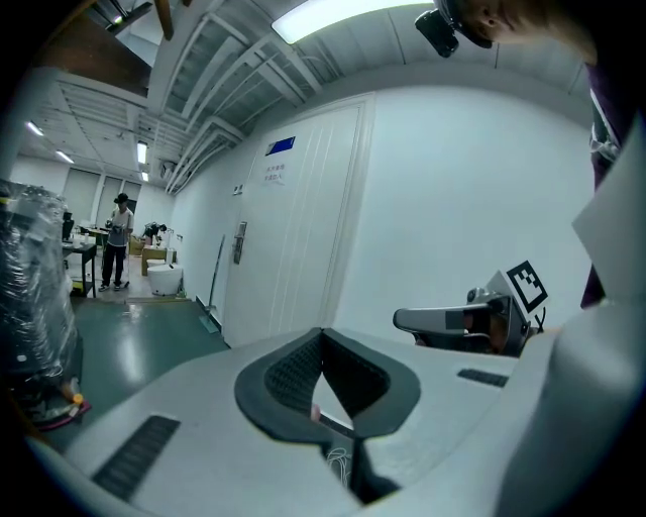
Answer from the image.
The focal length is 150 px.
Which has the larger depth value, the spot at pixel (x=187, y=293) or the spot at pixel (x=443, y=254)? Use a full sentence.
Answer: When the spot at pixel (x=187, y=293) and the spot at pixel (x=443, y=254) are compared by camera distance, the farther is the spot at pixel (x=187, y=293).
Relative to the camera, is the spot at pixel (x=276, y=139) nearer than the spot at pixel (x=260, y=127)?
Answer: Yep
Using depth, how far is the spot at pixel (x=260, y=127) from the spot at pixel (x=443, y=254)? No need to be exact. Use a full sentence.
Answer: The spot at pixel (x=260, y=127) and the spot at pixel (x=443, y=254) sit about 2.1 meters from each other.
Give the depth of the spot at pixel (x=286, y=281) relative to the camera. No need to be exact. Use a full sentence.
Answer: The range from the camera to the spot at pixel (x=286, y=281) is 0.9 meters.
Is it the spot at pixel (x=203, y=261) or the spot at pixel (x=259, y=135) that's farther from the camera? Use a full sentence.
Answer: Of the pair the spot at pixel (x=203, y=261) and the spot at pixel (x=259, y=135), the one farther out is the spot at pixel (x=203, y=261).
